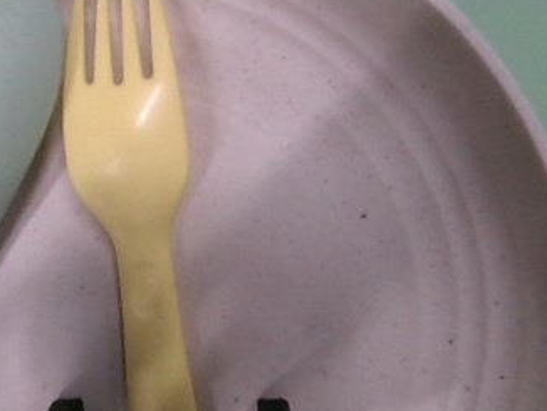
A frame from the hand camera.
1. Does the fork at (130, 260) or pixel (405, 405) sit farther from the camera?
pixel (405, 405)
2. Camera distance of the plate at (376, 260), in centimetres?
approx. 15.5 centimetres
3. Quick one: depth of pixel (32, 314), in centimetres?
approx. 14.9 centimetres
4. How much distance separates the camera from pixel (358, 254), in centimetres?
approx. 15.4 centimetres
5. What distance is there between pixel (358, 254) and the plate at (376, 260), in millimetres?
approx. 5 millimetres
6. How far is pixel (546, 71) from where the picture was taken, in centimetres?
approx. 15.3 centimetres
